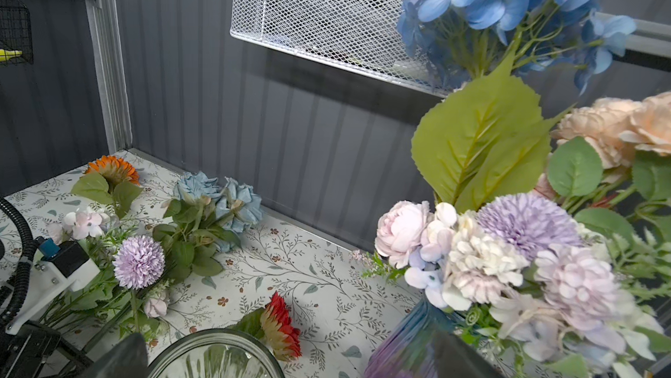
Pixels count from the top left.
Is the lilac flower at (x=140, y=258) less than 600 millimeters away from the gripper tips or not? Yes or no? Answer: yes
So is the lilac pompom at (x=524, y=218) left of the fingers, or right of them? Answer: right
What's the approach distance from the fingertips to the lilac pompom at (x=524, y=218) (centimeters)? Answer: 11.1 centimeters
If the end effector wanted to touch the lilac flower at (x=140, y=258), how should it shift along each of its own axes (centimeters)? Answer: 18.9 centimeters to the left, 15.7 centimeters down, 22.7 centimeters forward
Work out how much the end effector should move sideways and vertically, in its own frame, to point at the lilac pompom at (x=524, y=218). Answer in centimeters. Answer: 16.6 centimeters to the right, 2.7 centimeters down
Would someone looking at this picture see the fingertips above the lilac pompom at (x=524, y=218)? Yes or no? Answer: no
